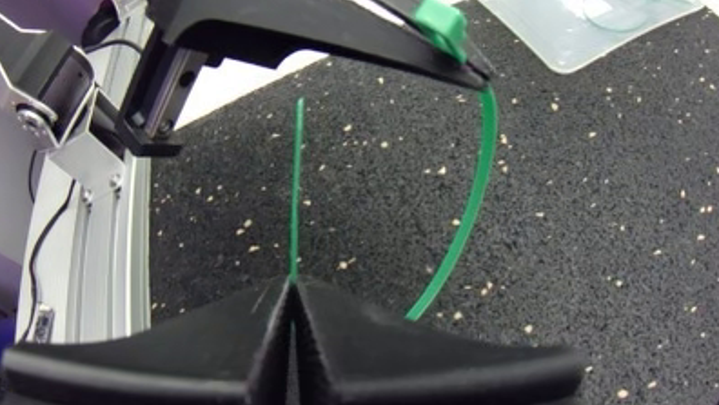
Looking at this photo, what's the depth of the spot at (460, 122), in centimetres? 29.3
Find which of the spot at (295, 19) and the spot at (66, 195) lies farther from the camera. spot at (66, 195)
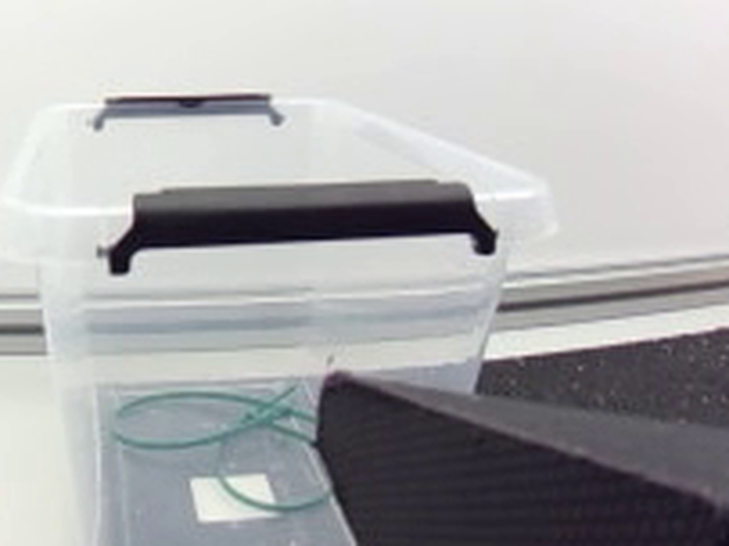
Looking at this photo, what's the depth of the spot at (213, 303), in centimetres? 25.3
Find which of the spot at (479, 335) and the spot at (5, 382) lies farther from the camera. spot at (5, 382)
